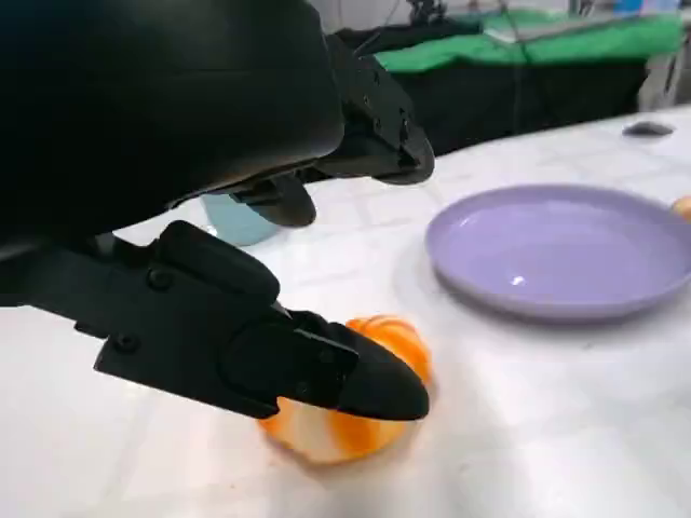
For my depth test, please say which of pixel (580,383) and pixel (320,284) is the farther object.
pixel (320,284)
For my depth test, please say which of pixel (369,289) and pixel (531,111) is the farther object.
pixel (531,111)
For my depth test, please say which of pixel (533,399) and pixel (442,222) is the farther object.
pixel (442,222)
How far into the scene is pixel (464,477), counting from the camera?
0.207 meters
